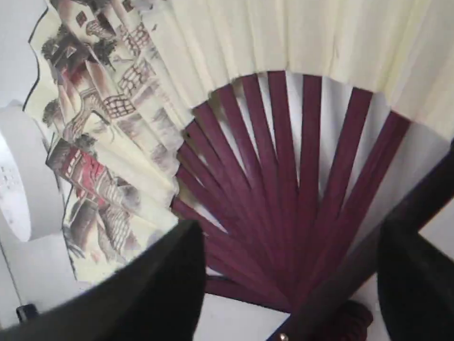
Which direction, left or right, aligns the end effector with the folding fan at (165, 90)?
left
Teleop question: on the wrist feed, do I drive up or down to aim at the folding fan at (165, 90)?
up
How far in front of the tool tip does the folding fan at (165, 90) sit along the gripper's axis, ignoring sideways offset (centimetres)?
11.9
